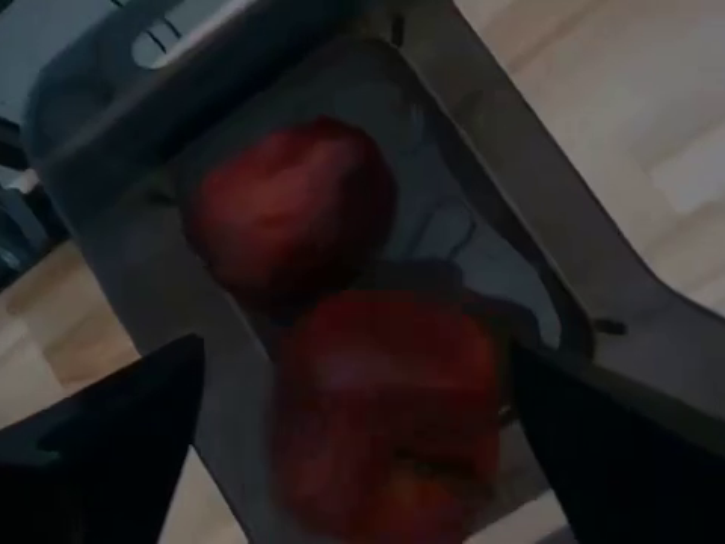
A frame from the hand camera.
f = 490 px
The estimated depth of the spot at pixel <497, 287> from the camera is 20.9 centimetres.
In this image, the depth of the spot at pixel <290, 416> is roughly 12.1 centimetres.
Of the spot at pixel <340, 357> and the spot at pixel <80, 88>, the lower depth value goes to the spot at pixel <340, 357>.
